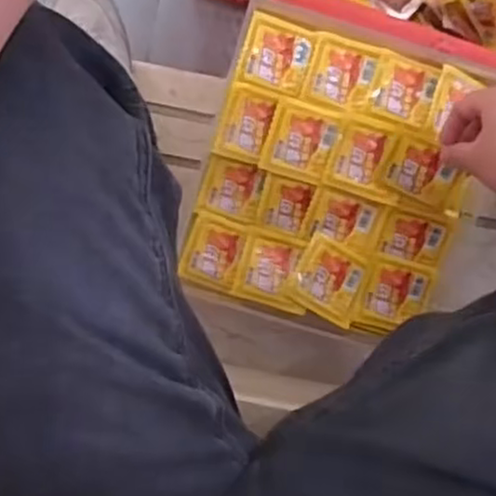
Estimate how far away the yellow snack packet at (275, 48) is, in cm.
62.9
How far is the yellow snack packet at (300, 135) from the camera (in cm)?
63.5
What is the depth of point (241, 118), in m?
0.627
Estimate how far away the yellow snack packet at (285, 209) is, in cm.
65.3
